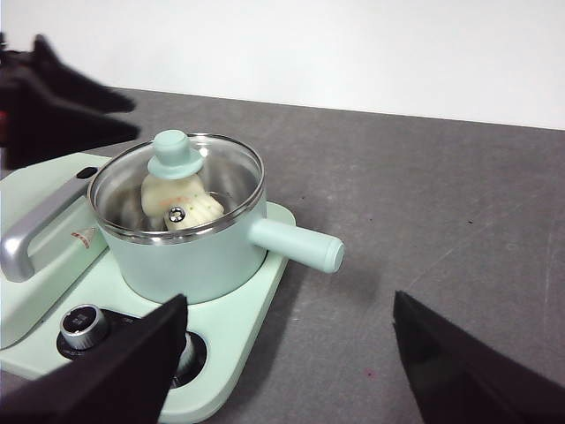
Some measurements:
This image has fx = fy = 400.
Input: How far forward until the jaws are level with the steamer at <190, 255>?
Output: Around 190 mm to go.
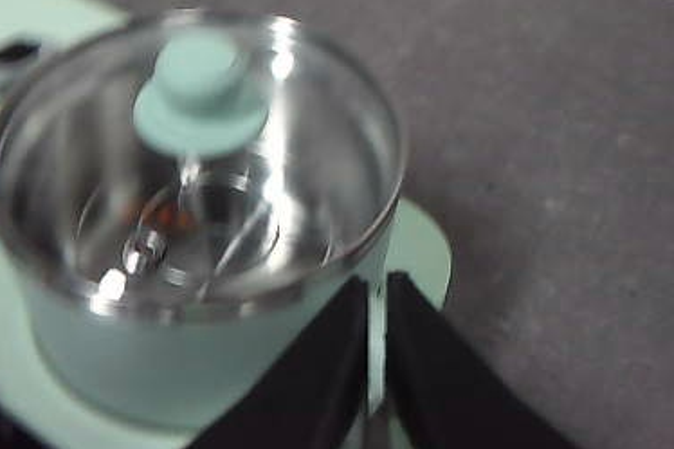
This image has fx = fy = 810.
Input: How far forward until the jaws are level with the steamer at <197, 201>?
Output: Around 209 mm to go.
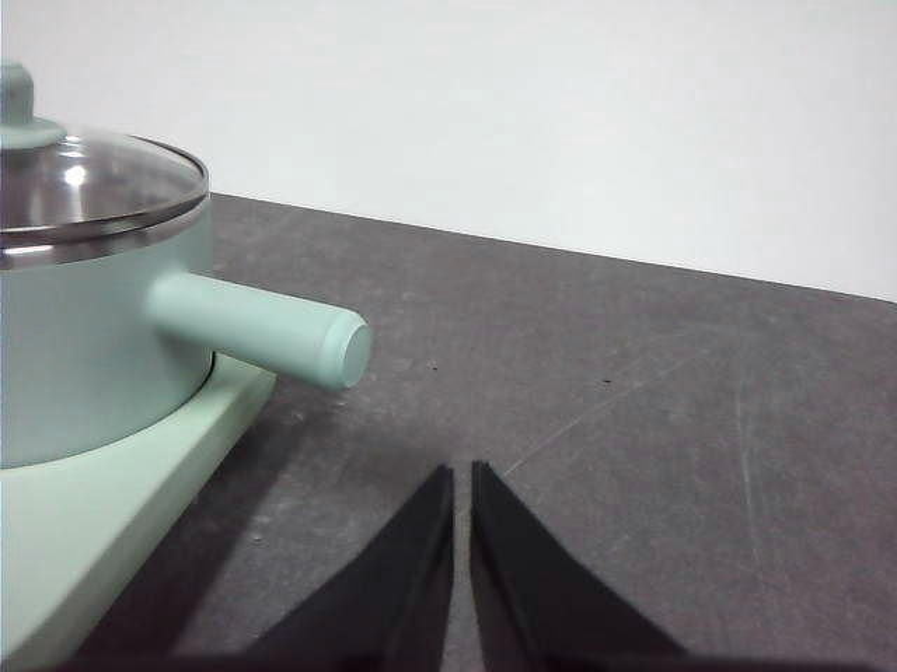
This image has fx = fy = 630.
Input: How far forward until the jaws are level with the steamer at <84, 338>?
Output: Around 110 mm to go.
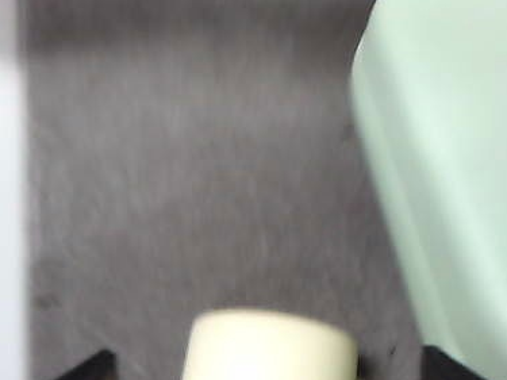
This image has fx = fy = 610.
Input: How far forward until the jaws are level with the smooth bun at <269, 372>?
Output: Around 69 mm to go.
